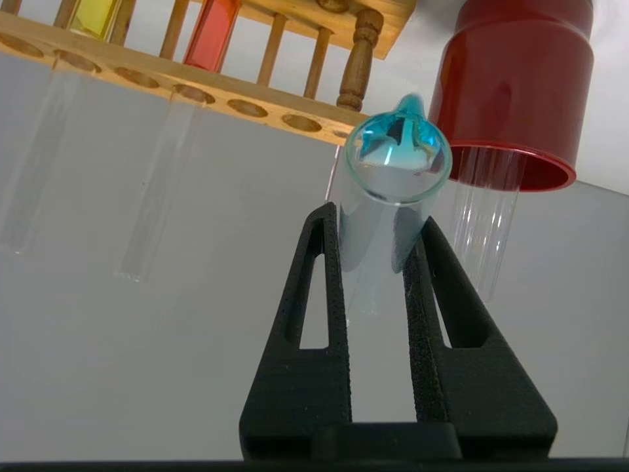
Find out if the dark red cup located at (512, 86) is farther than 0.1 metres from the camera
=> yes
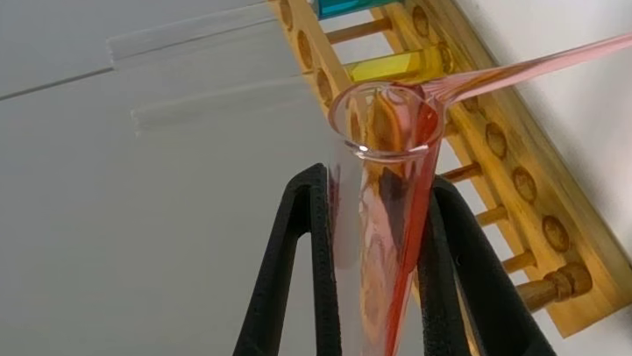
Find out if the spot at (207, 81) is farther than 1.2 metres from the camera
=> no
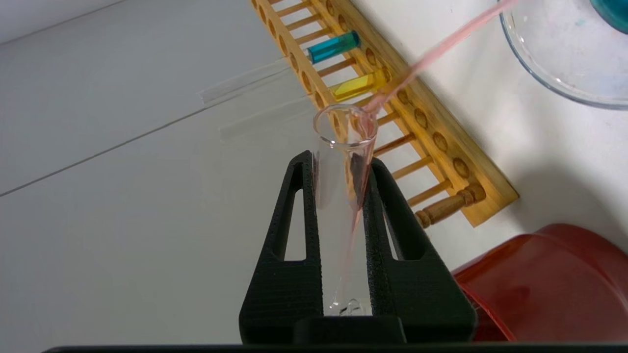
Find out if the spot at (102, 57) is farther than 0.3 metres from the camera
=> yes
